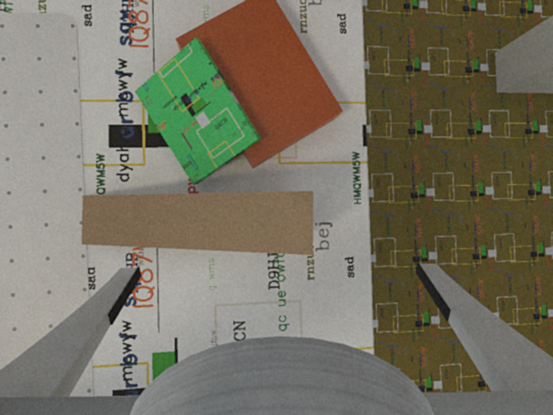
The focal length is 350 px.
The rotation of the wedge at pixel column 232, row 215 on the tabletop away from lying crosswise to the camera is 0°.
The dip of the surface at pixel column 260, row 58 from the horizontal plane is 0°.
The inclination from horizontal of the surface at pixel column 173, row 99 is 26°.
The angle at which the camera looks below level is 84°.
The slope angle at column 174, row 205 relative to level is 27°.
